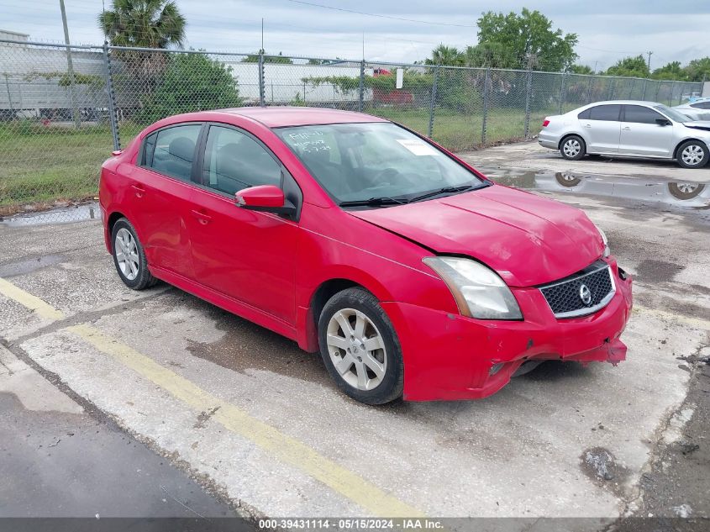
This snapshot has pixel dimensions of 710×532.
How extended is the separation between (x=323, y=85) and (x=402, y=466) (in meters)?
12.5

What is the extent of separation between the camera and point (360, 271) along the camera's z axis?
327cm

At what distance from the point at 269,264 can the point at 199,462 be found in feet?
4.27

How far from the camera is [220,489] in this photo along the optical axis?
279cm

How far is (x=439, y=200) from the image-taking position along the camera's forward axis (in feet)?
12.5

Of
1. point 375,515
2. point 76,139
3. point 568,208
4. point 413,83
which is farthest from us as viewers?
point 413,83

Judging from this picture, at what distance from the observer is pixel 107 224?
5.50m

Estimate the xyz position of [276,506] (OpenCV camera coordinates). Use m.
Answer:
(-0.35, 1.07, 2.68)

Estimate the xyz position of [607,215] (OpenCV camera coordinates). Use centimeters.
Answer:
(356, -71, 850)

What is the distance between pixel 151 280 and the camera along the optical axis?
5.27 metres

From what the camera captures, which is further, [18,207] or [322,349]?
[18,207]

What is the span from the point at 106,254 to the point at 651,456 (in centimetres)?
565

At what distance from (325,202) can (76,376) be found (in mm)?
1960

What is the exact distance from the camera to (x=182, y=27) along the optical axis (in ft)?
67.6

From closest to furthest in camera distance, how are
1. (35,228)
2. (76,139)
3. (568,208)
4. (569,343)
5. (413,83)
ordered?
(569,343) < (568,208) < (35,228) < (76,139) < (413,83)

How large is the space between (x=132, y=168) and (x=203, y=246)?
1.32 metres

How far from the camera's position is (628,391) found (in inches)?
143

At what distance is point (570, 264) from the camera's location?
3299 millimetres

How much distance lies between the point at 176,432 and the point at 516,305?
6.29 feet

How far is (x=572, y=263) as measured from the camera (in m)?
3.32

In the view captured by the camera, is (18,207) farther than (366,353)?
Yes

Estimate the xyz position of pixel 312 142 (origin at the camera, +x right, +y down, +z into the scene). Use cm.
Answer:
(-28, -82, 401)

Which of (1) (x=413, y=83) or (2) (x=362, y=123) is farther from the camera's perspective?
(1) (x=413, y=83)
